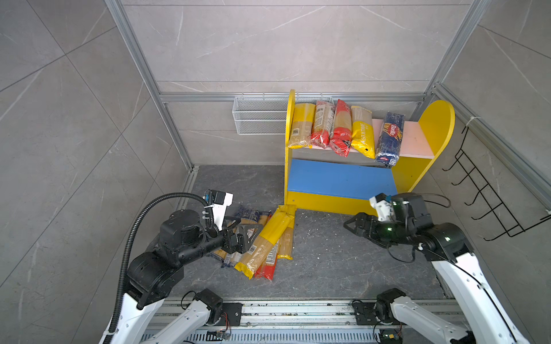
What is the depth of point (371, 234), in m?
0.565
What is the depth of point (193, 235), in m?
0.412
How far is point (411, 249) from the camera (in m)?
0.911
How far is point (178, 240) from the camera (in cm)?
39.6
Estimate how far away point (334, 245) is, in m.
0.919
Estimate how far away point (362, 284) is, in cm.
82.1
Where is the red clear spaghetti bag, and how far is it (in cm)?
(266, 271), 80.8 cm
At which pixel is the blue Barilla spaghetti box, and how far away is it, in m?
(389, 149), 0.654 m
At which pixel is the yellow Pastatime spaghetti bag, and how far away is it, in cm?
(364, 143), 68.1 cm
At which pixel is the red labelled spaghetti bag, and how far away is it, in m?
(322, 140), 0.686 m
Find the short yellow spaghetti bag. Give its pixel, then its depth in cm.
(285, 244), 89.3 cm
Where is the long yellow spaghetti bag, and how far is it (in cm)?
(248, 263), 80.5 cm
